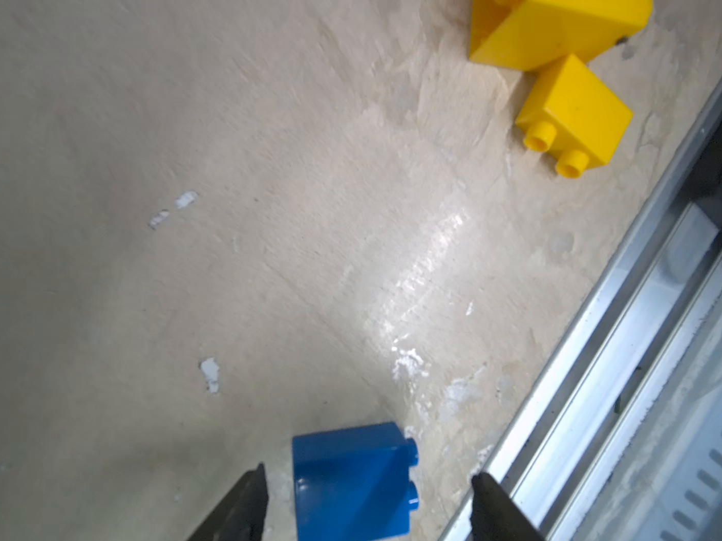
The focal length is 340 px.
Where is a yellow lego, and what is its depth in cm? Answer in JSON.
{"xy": [573, 120], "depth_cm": 11.2}
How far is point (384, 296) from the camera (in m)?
0.120
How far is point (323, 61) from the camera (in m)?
0.107
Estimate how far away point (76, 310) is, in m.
0.100
